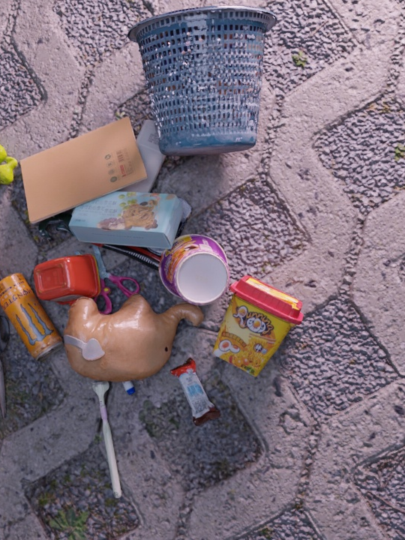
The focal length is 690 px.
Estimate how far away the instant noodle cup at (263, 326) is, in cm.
105.4
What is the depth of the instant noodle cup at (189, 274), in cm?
106.7
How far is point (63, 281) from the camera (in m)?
1.086
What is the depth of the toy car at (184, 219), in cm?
112.9
